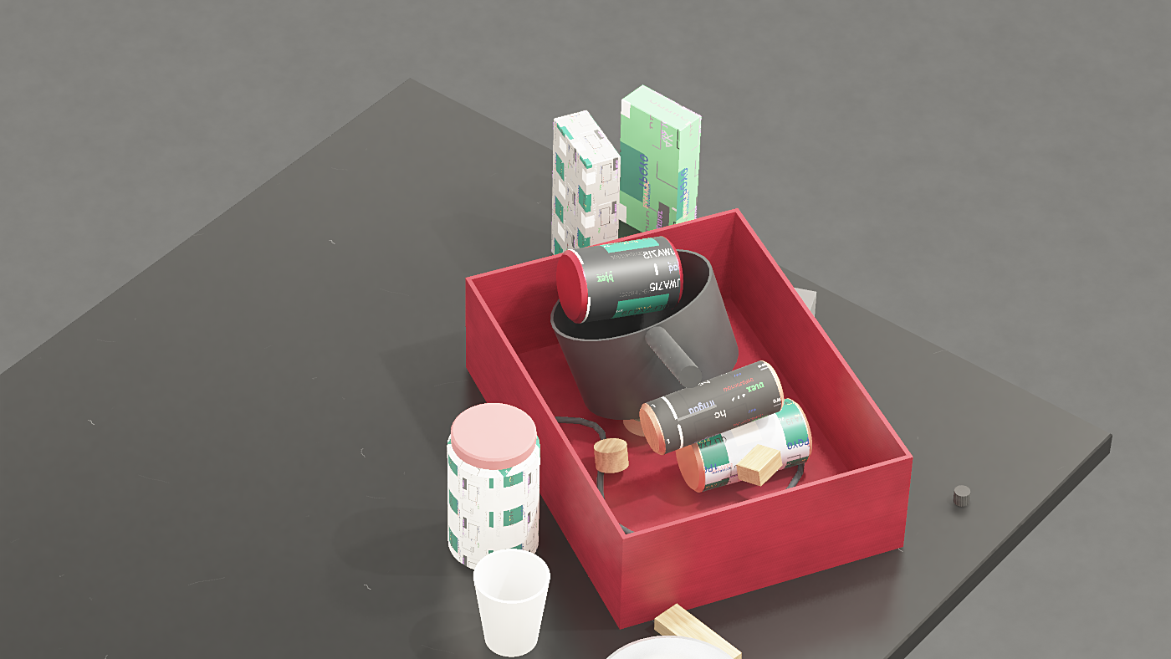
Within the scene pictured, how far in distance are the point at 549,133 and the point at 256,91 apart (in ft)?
1.51

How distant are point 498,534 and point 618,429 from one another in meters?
0.24

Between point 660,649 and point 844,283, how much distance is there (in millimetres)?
1914

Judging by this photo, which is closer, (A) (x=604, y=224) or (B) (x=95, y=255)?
(A) (x=604, y=224)

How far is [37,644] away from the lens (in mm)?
3379

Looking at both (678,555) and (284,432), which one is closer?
(678,555)

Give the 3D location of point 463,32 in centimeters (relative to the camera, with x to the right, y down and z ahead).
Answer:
(-19.1, -46.6, 563.5)

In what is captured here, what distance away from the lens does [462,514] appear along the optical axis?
3418 mm

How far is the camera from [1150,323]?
202.53 inches

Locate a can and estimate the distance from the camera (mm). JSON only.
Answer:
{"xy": [735, 443], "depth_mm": 3508}

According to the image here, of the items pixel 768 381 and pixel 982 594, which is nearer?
pixel 768 381

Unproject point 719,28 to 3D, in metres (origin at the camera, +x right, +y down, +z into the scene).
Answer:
(0.211, -0.474, 5.656)

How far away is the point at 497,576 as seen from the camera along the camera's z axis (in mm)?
3379

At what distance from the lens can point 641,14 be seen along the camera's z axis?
18.630 ft

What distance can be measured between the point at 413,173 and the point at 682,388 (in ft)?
1.71

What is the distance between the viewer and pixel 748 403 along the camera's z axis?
347.7 centimetres

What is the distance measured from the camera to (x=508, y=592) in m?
3.39

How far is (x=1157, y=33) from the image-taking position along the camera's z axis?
18.589 feet
